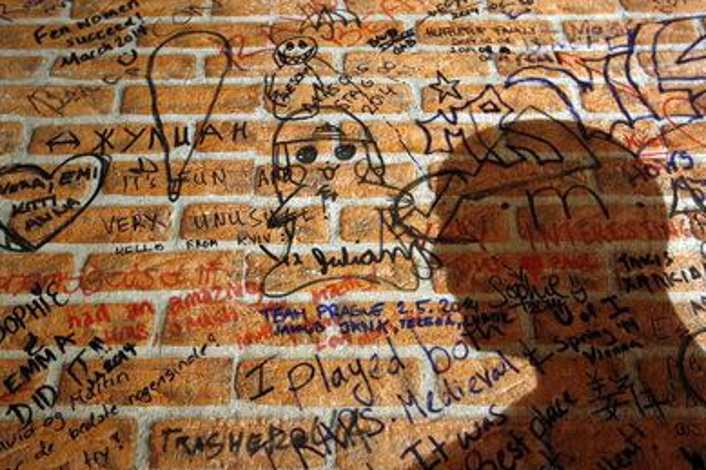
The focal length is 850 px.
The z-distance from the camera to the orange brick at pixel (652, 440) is 98.1 centimeters.
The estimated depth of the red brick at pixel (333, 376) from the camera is 101.2 centimeters.
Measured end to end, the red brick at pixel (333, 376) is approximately 21.6 centimeters.
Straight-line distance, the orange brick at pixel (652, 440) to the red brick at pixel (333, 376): 37.8 centimeters.
